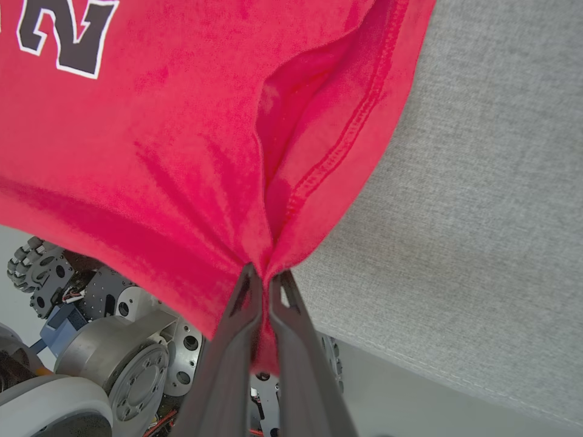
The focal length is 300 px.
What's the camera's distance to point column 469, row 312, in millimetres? Its depth is about 154mm.
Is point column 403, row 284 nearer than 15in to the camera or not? yes
